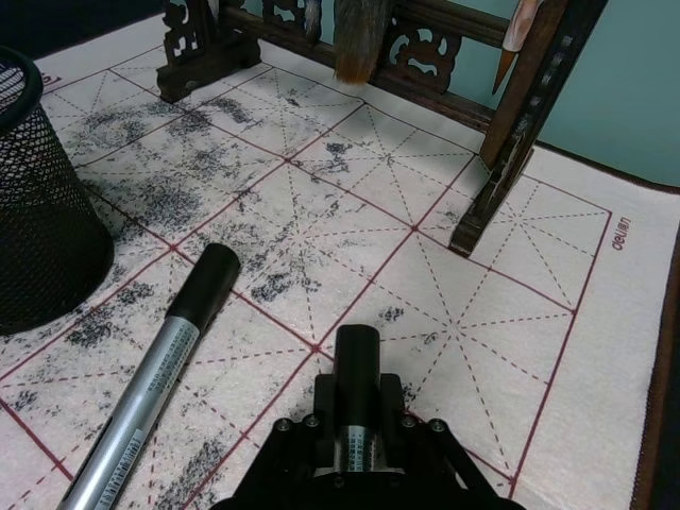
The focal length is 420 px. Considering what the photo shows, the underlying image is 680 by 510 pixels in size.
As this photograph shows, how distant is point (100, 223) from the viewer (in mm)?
217

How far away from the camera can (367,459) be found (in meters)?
0.146

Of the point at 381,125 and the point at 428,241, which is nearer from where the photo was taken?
the point at 428,241

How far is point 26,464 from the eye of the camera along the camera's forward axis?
0.514 ft

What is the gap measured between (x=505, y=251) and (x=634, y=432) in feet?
0.350

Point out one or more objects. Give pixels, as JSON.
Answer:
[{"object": "water-based marker", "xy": [358, 367]}]

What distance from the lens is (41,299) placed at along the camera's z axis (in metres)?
0.185

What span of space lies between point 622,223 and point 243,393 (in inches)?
9.95

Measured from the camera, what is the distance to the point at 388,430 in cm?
14.2

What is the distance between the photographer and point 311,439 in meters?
0.136

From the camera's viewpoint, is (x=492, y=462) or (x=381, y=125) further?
(x=381, y=125)

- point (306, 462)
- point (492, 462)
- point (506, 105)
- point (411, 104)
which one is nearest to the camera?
point (306, 462)

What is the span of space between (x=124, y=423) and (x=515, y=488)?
0.152 meters

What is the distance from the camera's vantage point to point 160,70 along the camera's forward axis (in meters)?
0.307

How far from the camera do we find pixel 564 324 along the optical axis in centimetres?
21.4

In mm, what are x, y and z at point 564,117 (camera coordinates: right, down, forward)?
(171, -104, 313)

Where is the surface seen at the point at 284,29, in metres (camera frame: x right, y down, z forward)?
(-0.036, -0.151, 0.277)

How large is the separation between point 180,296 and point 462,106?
0.599ft
